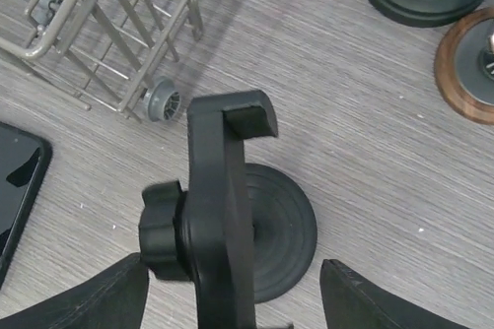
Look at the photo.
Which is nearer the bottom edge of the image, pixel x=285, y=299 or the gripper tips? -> Pixel x=285, y=299
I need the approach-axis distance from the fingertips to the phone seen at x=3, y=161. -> Around 6.5 in
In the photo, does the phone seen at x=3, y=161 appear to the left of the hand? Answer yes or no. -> Yes
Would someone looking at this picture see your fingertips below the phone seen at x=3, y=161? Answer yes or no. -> Yes
